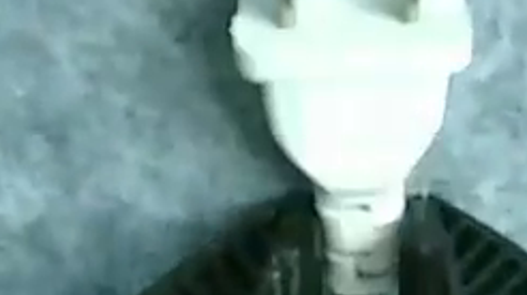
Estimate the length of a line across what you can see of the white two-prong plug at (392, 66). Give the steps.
Real span ≈ 2.3 cm
Endpoints: (268, 119), (471, 33)
Span in the image = √((471 − 268)² + (119 − 33)²) = 220 px
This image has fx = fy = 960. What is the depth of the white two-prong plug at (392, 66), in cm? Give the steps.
Distance = focal length × real span / span in the image = 960 × 2.3 / 220 = 10.0 cm
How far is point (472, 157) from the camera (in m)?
0.113
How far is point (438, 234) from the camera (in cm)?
10.7
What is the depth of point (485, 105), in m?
0.111
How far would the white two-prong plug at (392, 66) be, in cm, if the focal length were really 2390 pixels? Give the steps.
Distance = focal length × real span / span in the image = 2390 × 2.3 / 220 = 25.0 cm
